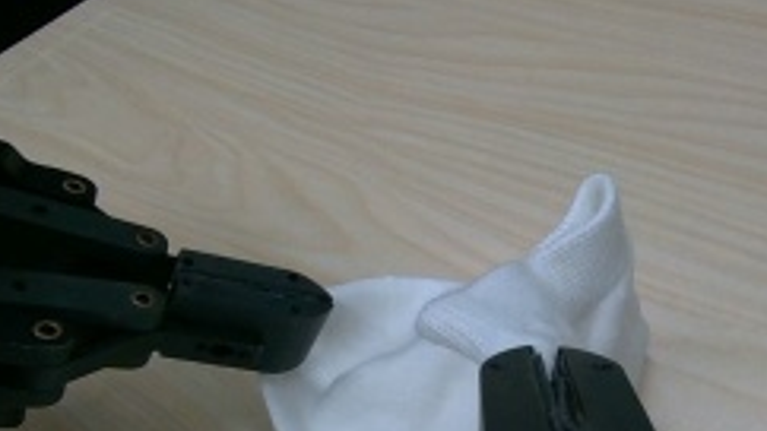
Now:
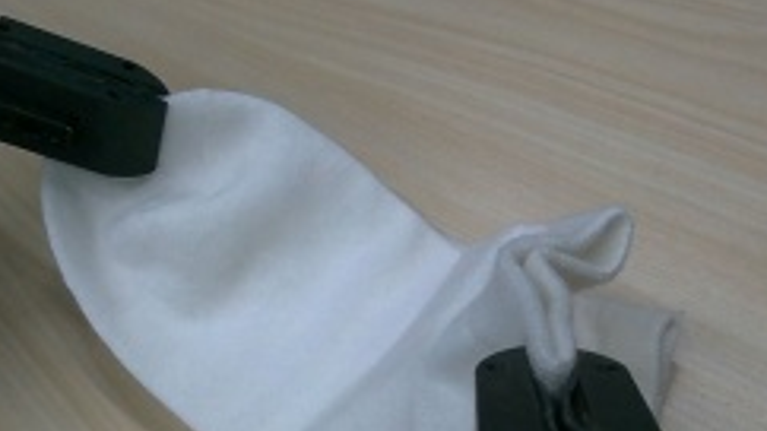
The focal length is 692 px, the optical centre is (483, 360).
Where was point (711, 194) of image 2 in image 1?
out of view
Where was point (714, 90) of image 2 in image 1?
[678, 414]
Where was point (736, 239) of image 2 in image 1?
out of view
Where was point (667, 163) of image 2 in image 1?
out of view
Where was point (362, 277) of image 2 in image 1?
out of view
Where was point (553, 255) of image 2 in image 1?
moved
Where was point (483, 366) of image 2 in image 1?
on the gripper
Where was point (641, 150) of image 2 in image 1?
out of view
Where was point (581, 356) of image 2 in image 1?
on the gripper
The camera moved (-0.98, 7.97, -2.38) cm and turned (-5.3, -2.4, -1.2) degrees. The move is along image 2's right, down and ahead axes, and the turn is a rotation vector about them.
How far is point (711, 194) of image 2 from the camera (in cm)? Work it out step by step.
In image 1: out of view, so can't triangulate
Depth by eye ≈ 18.7 cm
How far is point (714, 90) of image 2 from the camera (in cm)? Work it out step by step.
In image 1: (678, 414)
Lens distortion: small
Corrected for the turn = (678, 414) rotated by (5.3, 2.4, 1.2) degrees = (708, 355)
Shift in y = 355 - 90 = 265 px
Pixels from centre = 355 - 360 = -5 px
Depth = (focal length * move down - pixels from centre * move ahead) / shift = (692 * 7.97 - (-5) * (-2.38)) / 265 = (5515.24 - 11.9) / 265 = 5503.34 / 265 = 20.8 cm
